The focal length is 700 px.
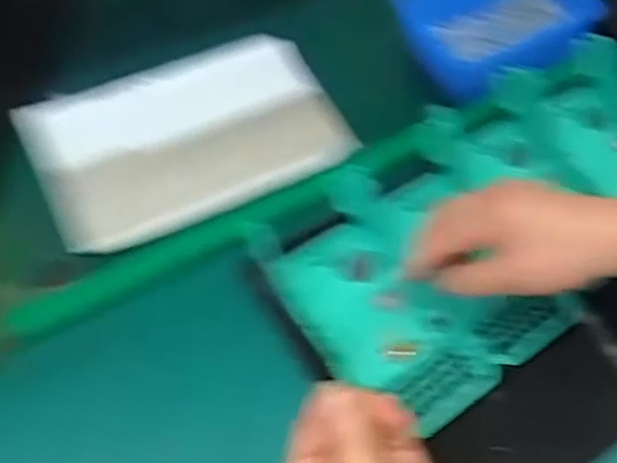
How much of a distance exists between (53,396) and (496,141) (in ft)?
1.17

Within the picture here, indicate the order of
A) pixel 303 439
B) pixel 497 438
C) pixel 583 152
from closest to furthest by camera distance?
pixel 303 439 < pixel 497 438 < pixel 583 152

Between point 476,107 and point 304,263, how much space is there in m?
0.18

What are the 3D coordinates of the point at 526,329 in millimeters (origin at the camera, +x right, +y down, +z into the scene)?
(148, 67, 455)

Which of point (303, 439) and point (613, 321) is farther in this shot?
point (613, 321)

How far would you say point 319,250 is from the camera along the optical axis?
505 mm

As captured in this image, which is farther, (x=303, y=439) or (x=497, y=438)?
(x=497, y=438)

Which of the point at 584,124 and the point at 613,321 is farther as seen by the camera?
the point at 584,124

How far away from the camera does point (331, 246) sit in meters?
0.51

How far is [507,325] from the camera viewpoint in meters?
0.46

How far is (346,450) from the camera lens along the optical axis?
351mm

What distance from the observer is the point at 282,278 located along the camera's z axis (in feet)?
1.62

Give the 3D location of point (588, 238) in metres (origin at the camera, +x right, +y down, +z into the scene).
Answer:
(0.156, 0.004, 0.368)

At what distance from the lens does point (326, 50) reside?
70.6 centimetres

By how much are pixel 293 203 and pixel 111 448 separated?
0.20m

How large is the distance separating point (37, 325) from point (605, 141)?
16.83 inches

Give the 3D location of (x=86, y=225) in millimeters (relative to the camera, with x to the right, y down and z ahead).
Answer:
(-145, -4, 541)

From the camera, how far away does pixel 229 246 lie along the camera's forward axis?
51.0 cm

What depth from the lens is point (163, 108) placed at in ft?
1.99

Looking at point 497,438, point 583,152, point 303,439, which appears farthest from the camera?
point 583,152

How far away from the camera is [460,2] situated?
601mm

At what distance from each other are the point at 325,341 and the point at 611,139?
0.28 meters

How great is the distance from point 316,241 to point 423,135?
0.374 ft
